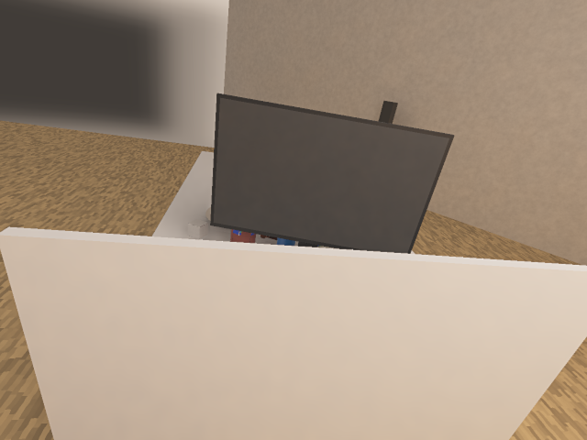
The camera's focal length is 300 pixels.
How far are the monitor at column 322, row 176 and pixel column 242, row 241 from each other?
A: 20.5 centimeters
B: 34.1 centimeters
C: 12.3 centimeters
B
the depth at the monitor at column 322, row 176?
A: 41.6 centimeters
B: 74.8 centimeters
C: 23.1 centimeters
B
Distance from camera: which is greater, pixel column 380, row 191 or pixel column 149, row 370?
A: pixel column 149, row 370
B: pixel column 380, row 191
B
